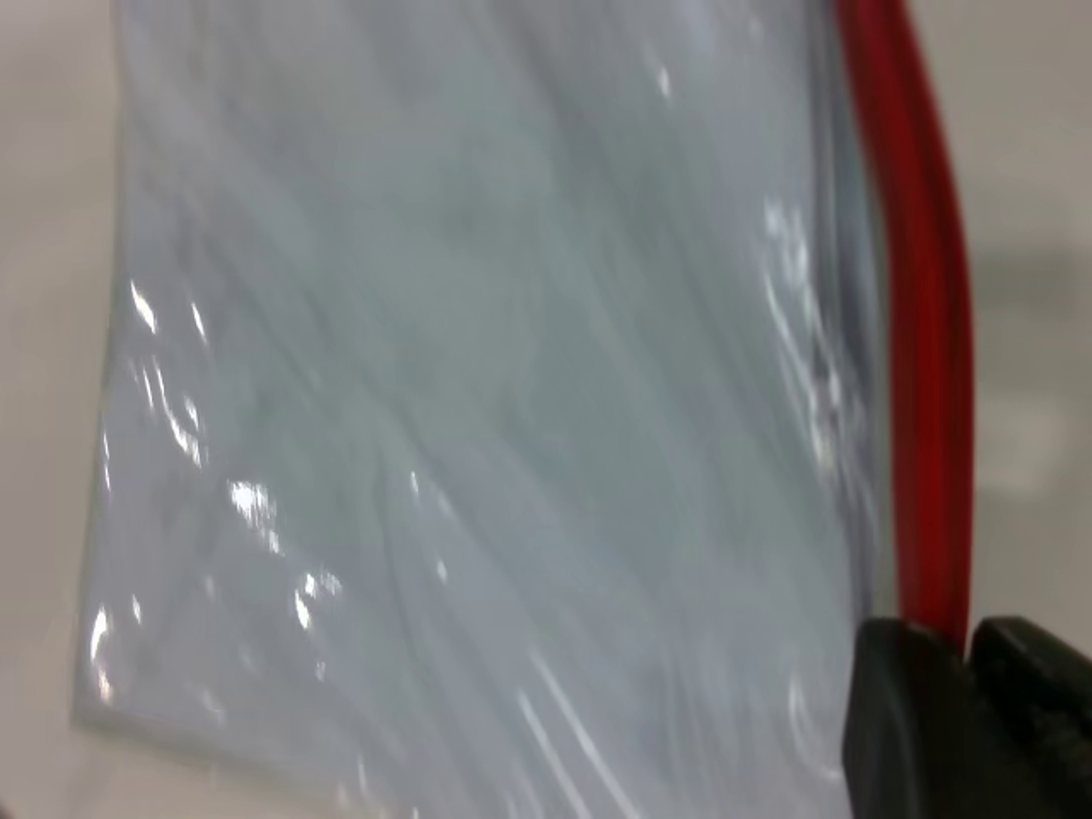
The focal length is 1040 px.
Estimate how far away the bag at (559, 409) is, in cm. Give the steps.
Physical size ≈ 19.4 cm
Opposite edges: (103, 409), (882, 409)
Apparent size = 882 − 103 = 779 px
Depth = focal length × physical size / apparent size = 1040 × 19.4 / 779 = 25.9 cm
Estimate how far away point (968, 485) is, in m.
0.216
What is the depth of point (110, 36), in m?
0.268
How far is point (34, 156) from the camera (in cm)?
27.6
